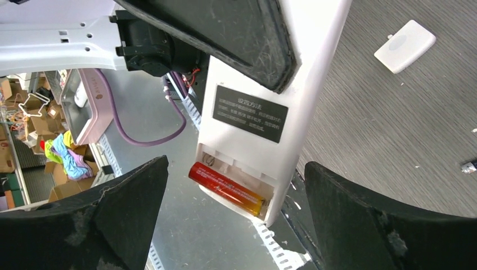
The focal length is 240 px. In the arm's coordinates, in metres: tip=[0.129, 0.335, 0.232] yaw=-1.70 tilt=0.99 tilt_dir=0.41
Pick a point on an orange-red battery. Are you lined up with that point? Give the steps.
Orange-red battery: at (237, 194)
Where the gripper would land if lowered straight down: (234, 163)
Error right in the image ~ 0.017 m
Error up in the image ~ -0.012 m
Image right, in the arm's axes = (cos(yaw), sin(yaw)) = (cos(-1.70), sin(-1.70)) = (-0.129, -0.992)
Image up, in the arm's axes = (-sin(yaw), cos(yaw)) = (0.992, -0.129)
Move = error right * image right + error up * image up = 0.017 * (-0.129, -0.992) + (-0.012) * (0.992, -0.129) = (-0.014, -0.015) m
Goal = tip + move = (0.129, 0.335) + (-0.014, -0.015) = (0.115, 0.320) m
Length of the move = sqrt((-0.014)**2 + (-0.015)**2) = 0.021 m
Lined up (within 0.02 m)? 0.021 >= 0.02, so no
